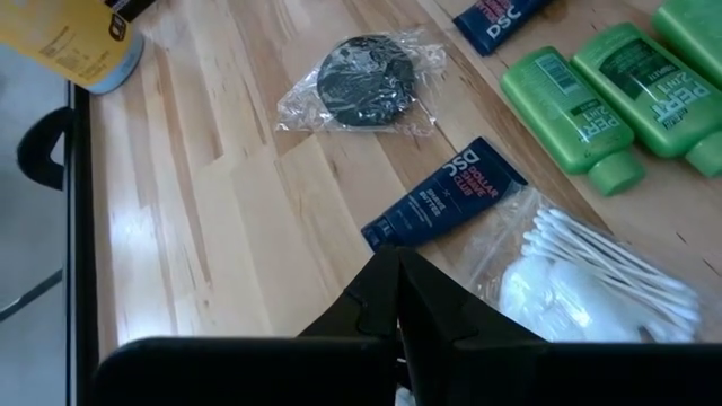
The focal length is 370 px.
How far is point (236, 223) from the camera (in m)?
0.314
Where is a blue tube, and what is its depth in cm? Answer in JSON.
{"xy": [477, 179], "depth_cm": 22.9}
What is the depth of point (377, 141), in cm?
28.1
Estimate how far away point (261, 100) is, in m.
0.352
